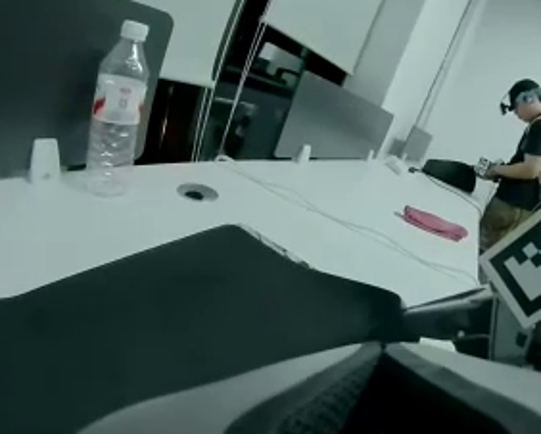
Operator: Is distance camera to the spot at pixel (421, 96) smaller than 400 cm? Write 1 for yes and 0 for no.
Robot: 1
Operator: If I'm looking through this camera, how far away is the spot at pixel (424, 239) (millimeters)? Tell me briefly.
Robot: The spot at pixel (424, 239) lies at roughly 595 mm from the camera.
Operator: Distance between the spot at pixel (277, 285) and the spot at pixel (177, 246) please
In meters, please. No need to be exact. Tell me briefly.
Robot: distance from the spot at pixel (277, 285) to the spot at pixel (177, 246) is roughly 0.13 m
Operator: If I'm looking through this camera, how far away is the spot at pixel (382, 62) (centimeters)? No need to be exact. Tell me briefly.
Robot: The estimated depth of the spot at pixel (382, 62) from the camera is 127 cm.
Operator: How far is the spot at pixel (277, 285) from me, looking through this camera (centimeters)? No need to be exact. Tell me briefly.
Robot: The depth of the spot at pixel (277, 285) is 34 cm.
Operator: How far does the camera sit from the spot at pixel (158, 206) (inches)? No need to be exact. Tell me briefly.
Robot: The distance from the camera to the spot at pixel (158, 206) is 17 in.
